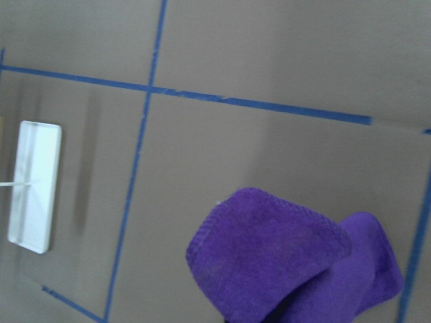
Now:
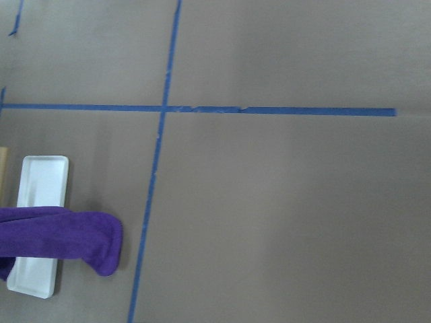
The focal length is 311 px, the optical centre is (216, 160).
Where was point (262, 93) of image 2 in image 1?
[244, 85]
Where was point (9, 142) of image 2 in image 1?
[8, 105]
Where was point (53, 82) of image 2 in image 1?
[48, 48]
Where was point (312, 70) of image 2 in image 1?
[294, 66]
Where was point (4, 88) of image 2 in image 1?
[3, 49]
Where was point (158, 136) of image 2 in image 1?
[143, 116]
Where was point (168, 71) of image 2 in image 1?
[156, 50]
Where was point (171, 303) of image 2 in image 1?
[146, 272]
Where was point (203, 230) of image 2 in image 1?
[178, 211]
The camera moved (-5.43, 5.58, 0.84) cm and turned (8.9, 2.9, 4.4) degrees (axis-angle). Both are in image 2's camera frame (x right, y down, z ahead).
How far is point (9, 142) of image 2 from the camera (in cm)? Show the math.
Match in image 1: (8, 105)
Lens distortion: small
Without the rotation = (8, 105) rotated by (-8.9, -2.9, -4.4) degrees = (-15, 170)
Parallax in y = 170 - 142 = 28 px
Pixels from centre = 170 - 160 = 10 px
Depth = (focal length * move down - pixels from centre * move ahead) / parallax = (311 * 5.58 - 10 * 0.84) / 28 = (1735.38 - 8.4) / 28 = 1726.98 / 28 = 61.7 cm
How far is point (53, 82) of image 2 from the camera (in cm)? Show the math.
Match in image 1: (48, 48)
Lens distortion: small
Without the rotation = (48, 48) rotated by (-8.9, -2.9, -4.4) degrees = (28, 111)
Parallax in y = 111 - 82 = 29 px
Pixels from centre = 111 - 160 = -49 px
Depth = (focal length * move down - pixels from centre * move ahead) / parallax = (311 * 5.58 - (-49) * 0.84) / 29 = (1735.38 - (-41.16)) / 29 = 1776.54 / 29 = 61.3 cm
